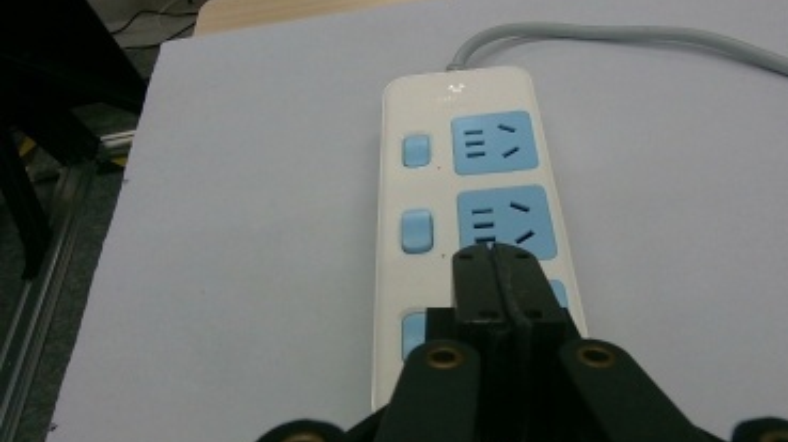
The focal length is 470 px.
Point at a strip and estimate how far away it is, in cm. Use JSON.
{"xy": [428, 122], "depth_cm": 20.4}
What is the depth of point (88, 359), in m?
0.19
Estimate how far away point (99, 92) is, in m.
1.06
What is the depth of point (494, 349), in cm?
7.7
